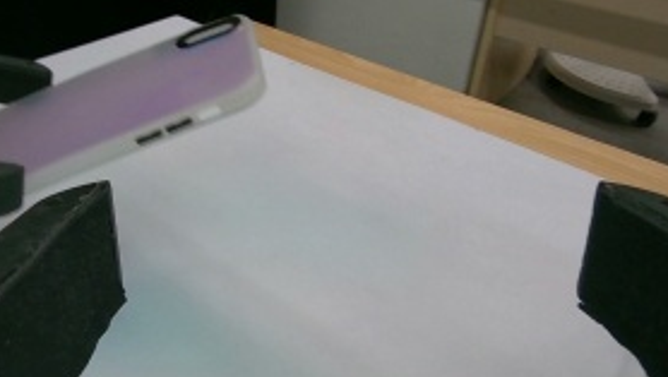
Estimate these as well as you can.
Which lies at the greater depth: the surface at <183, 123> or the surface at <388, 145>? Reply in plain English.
When the surface at <183, 123> and the surface at <388, 145> are compared by camera distance, the farther is the surface at <388, 145>.
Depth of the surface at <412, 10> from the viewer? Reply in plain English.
In this image, the depth of the surface at <412, 10> is roughly 157.8 cm.
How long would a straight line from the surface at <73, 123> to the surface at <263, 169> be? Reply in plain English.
The surface at <263, 169> lies at a distance from the surface at <73, 123> of about 19.2 cm.
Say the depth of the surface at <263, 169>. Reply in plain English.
Relative to the camera, the surface at <263, 169> sits at a depth of 39.9 cm.
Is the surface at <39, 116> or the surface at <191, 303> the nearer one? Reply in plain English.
Between the surface at <39, 116> and the surface at <191, 303>, the one more in the foreground is the surface at <39, 116>.
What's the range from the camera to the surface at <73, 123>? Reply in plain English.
The range from the camera to the surface at <73, 123> is 21.7 cm.
